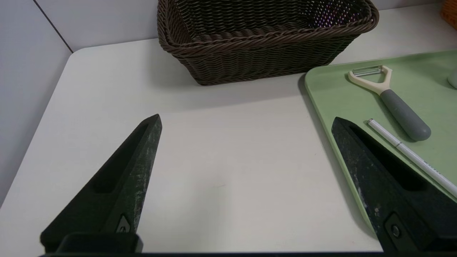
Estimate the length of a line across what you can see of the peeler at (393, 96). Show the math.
Real size ≈ 14.0 cm
Opposite edges: (364, 68), (431, 132)
Apparent size = √((431 - 364)² + (132 - 68)²) = 93 px
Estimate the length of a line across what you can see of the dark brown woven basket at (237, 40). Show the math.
Real size ≈ 26.3 cm
Opposite edges: (160, 42), (350, 42)
Apparent size = 350 - 160 = 190 px
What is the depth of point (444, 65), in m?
0.374
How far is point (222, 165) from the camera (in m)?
0.299
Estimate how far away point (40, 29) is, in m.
0.398
